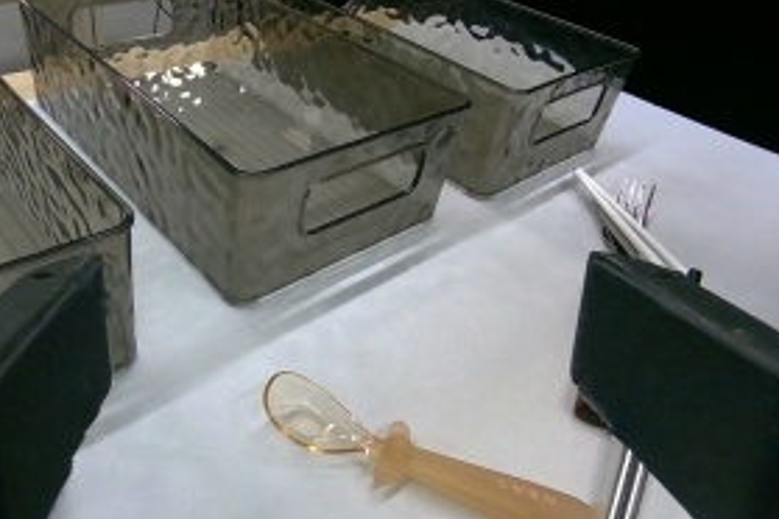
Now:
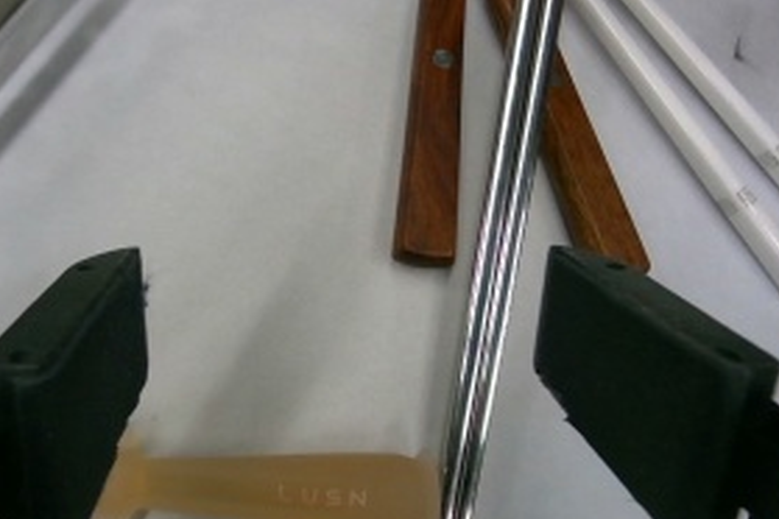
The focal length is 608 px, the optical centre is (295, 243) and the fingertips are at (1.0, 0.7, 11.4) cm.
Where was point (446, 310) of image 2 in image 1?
[608, 453]
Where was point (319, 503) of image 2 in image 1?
[523, 494]
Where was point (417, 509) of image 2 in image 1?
out of view
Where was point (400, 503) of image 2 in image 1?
[576, 518]
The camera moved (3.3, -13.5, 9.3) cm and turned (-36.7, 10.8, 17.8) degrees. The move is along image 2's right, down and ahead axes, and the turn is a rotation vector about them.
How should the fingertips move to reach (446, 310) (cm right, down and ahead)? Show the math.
In image 1: (608, 453)
Lens distortion: small
Corrected for the turn = (608, 453) rotated by (36.7, -10.8, -17.8) degrees = (467, -32)
Parallax in y = -32 - 310 = -342 px
Pixels from centre = -32 - 243 = -275 px
Depth = (focal length * move down - pixels from centre * move ahead) / parallax = (608 * (-13.5) - (-275) * 9.3) / (-342) = (-8208 - (-2557.5)) / (-342) = -5650.5 / (-342) = 16.5 cm
Right of the camera = (x - centre x) * depth / focal length = (446 - 295) * 16.5 / 608 = 4.1 cm
Down from the camera = (y - centre y) * depth / focal length = (310 - 243) * 16.5 / 608 = 1.8 cm
From the fingertips = (right, down, depth) - fingertips = (4.1, 1.8, 16.5) - (1.0, 0.7, 11.4) = (3.1, 1.1, 5.1) cm
Between the fingers? no
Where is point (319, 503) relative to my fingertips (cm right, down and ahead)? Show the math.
In image 1: (523, 494)
Lens distortion: small
Corrected for the turn = (523, 494) rotated by (36.7, -10.8, -17.8) degrees = (396, 32)
Parallax in y = 32 - 503 = -471 px
Pixels from centre = 32 - 243 = -211 px
Depth = (focal length * move down - pixels from centre * move ahead) / parallax = (608 * (-13.5) - (-211) * 9.3) / (-471) = (-8208 - (-1962.3)) / (-471) = -6245.7 / (-471) = 13.3 cm
Right of the camera = (x - centre x) * depth / focal length = (319 - 295) * 13.3 / 608 = 0.5 cm
Down from the camera = (y - centre y) * depth / focal length = (503 - 243) * 13.3 / 608 = 5.7 cm
From the fingertips = (right, down, depth) - fingertips = (0.5, 5.7, 13.3) - (1.0, 0.7, 11.4) = (-0.5, 5.0, 1.9) cm
Between the fingers? no
